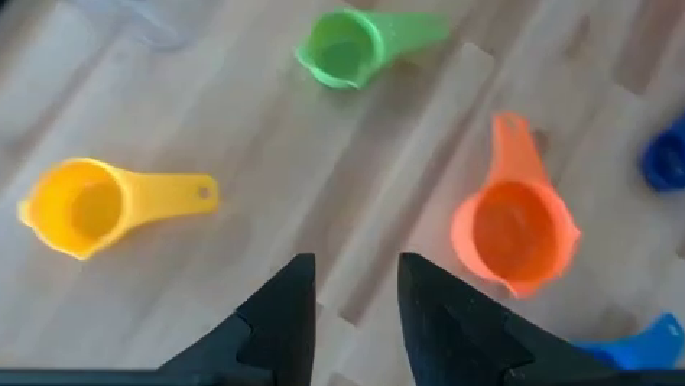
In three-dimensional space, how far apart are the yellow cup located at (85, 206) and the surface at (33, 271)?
Roughly 6.5 cm.
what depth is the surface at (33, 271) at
Roughly 36.2 cm.
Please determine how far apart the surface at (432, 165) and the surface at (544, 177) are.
Roughly 9.2 cm.
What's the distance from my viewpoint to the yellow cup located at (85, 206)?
Roughly 37.2 cm.
